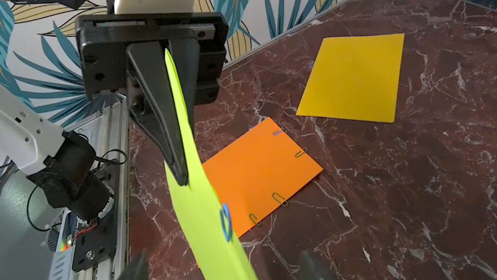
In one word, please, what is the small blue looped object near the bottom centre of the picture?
Paperclip
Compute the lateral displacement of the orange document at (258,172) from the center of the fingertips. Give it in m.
right 0.052
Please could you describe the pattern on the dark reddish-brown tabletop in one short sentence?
It has a marble-like pattern with pale veins.
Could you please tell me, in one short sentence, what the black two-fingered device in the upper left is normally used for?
It is used for gripping and holding objects.
